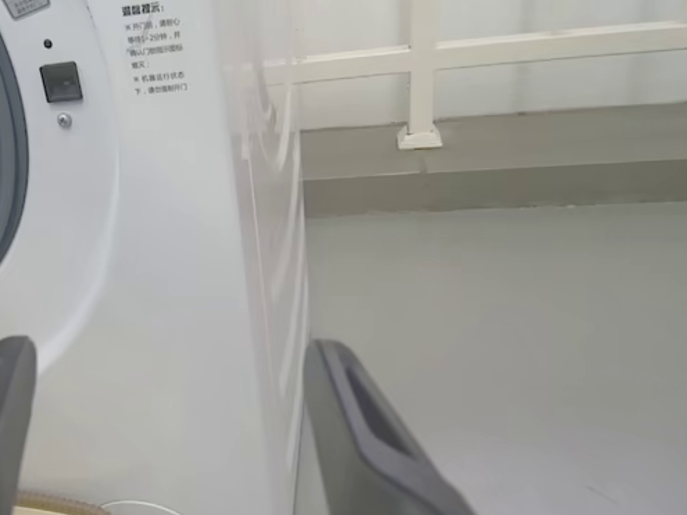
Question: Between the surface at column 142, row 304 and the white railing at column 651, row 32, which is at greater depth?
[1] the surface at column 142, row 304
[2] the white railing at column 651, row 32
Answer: [2]

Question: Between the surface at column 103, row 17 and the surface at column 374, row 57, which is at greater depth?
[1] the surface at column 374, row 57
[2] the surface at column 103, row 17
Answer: [1]

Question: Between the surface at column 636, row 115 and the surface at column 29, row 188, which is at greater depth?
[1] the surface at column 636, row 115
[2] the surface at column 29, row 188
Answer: [1]

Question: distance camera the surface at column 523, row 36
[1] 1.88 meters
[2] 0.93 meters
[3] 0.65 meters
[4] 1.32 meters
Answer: [4]

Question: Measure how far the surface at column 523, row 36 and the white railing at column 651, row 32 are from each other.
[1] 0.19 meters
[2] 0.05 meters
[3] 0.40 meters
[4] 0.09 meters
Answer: [1]

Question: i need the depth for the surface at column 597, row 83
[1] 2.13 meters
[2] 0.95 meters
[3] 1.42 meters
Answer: [3]

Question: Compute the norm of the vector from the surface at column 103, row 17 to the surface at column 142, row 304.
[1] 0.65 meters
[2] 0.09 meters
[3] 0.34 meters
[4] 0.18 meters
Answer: [4]

